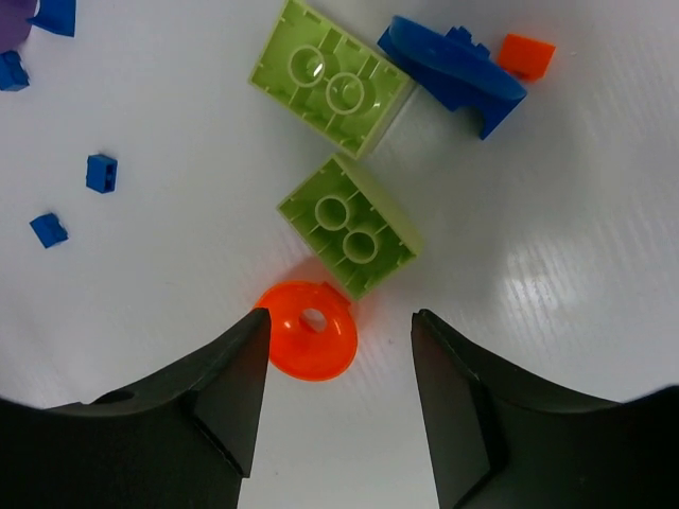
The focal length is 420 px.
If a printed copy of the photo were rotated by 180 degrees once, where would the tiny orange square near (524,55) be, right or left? left
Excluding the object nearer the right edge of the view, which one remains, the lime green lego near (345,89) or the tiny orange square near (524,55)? the lime green lego
